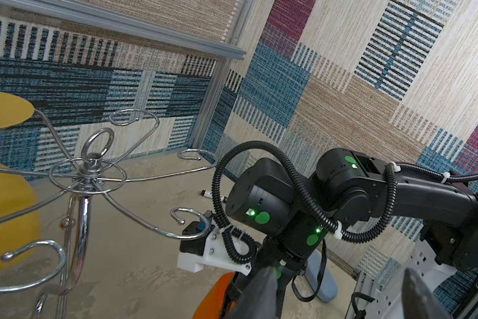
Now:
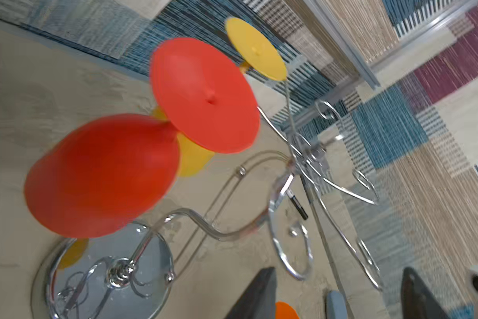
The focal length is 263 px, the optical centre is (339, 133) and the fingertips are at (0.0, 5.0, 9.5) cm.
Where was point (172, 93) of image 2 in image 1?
out of view
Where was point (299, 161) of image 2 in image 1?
[82, 183]
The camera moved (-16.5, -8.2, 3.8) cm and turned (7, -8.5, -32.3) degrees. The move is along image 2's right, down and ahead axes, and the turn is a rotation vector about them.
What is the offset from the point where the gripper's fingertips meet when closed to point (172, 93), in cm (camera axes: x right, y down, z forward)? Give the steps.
Same point in image 1: out of view, so can't triangulate
Depth by eye ≈ 14.4 cm
Right of the camera ≈ -9.1 cm
Down from the camera ≈ -2.0 cm
From the fingertips = (right, down, depth) − fingertips = (-9.1, -2.0, 14.4) − (0.0, 5.0, 9.5) = (-9.1, -7.0, 4.9) cm
Is that point where the fingertips would close? no
